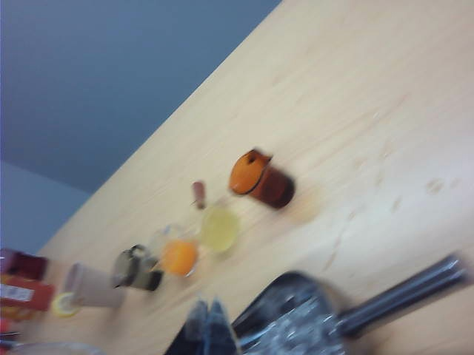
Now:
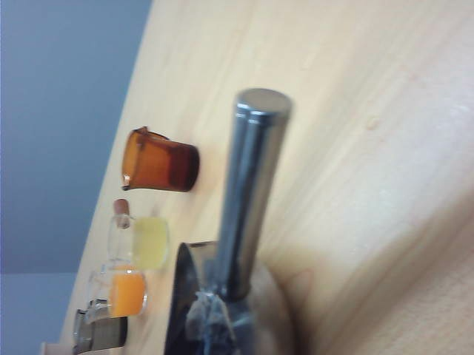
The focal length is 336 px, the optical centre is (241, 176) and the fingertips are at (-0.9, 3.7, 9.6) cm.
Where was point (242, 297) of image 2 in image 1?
[354, 338]
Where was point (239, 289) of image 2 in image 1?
[357, 334]
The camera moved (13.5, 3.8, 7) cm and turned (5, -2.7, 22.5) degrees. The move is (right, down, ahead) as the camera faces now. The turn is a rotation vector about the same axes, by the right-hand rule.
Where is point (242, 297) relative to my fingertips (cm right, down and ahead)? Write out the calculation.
In image 1: (354, 338)
Lens distortion: small
Without the rotation = (354, 338) rotated by (-5, 2.7, -22.5) degrees = (440, 315)
Disparity in x = 440 - 242 = 198 px
Pixels from centre = 440 - 241 = 199 px
Depth = (focal length * move right - pixels from centre * move ahead) / disparity = (336 * 13.5 - 199 * 7) / 198 = (4536 - 1393) / 198 = 3143 / 198 = 15.9 cm
Right of the camera = (x - centre x) * depth / focal length = (242 - 241) * 15.9 / 336 = 0.0 cm
Down from the camera = (y - centre y) * depth / focal length = (297 - 176) * 15.9 / 336 = 5.7 cm
From the fingertips = (right, down, depth) - fingertips = (0.0, 5.7, 15.9) - (-0.9, 3.7, 9.6) = (0.9, 2.0, 6.3) cm
Is that point where the fingertips would close? no
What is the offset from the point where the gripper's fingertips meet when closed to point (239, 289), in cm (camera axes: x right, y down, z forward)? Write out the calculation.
In image 1: (357, 334)
Lens distortion: small
Without the rotation = (357, 334) rotated by (-5, 2.7, -22.5) degrees = (441, 310)
Disparity in x = 441 - 239 = 202 px
Pixels from centre = 441 - 241 = 200 px
Depth = (focal length * move right - pixels from centre * move ahead) / disparity = (336 * 13.5 - 200 * 7) / 202 = (4536 - 1400) / 202 = 3136 / 202 = 15.5 cm
Right of the camera = (x - centre x) * depth / focal length = (239 - 241) * 15.5 / 336 = -0.1 cm
Down from the camera = (y - centre y) * depth / focal length = (289 - 176) * 15.5 / 336 = 5.2 cm
From the fingertips = (right, down, depth) - fingertips = (-0.1, 5.2, 15.5) - (-0.9, 3.7, 9.6) = (0.8, 1.5, 5.9) cm
Is that point where the fingertips would close? no
